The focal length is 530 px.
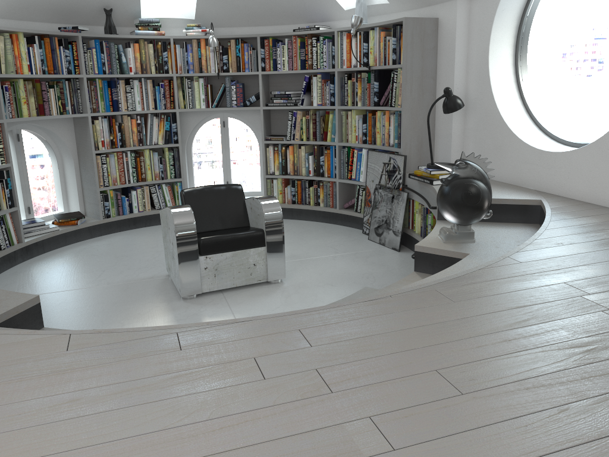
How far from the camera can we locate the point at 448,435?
123 centimetres

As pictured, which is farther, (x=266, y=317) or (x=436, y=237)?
(x=436, y=237)

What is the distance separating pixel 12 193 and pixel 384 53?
3601 millimetres

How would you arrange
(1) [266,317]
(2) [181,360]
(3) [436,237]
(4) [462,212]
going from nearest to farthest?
1. (2) [181,360]
2. (1) [266,317]
3. (4) [462,212]
4. (3) [436,237]

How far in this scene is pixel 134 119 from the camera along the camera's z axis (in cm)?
567

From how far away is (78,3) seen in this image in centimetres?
517

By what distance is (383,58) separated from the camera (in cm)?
494

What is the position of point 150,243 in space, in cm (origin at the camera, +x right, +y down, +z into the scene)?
(-155, 31, 530)

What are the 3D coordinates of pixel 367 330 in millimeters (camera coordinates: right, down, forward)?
(212, 395, 1766)

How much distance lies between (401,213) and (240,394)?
3.57 m

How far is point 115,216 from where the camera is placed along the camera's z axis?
5698 millimetres

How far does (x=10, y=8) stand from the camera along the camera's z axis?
15.7 feet

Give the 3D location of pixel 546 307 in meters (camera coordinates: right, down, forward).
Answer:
(0.88, 0.34, 1.91)

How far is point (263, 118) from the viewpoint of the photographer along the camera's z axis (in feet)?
19.4

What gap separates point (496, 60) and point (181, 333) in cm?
363

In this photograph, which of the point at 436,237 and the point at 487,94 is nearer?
the point at 436,237

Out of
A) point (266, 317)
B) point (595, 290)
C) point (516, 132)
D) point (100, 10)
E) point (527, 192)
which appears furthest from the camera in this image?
point (100, 10)

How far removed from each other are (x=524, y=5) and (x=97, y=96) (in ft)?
13.5

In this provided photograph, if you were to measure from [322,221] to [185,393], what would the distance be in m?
4.53

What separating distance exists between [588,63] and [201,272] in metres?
31.2

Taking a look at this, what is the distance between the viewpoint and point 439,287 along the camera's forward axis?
2120mm

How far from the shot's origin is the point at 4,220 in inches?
182

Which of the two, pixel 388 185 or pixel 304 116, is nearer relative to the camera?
pixel 388 185
